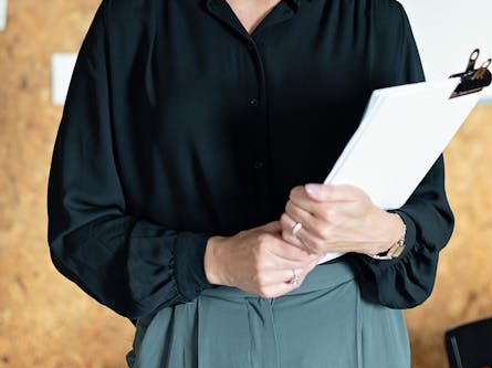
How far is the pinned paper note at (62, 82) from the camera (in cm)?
270.7
